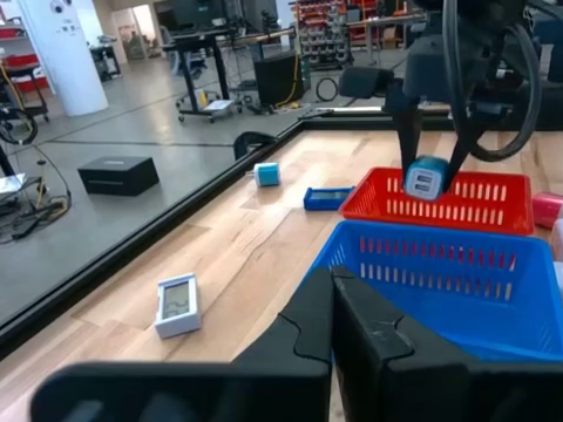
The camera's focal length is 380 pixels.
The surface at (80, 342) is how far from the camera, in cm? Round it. 32 centimetres.
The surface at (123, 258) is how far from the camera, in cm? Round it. 42 centimetres.
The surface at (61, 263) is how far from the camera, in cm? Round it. 221 centimetres.
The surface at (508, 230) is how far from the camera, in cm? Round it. 28 centimetres.
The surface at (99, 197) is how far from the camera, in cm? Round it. 303 centimetres.
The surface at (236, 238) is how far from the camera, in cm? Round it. 44 centimetres.
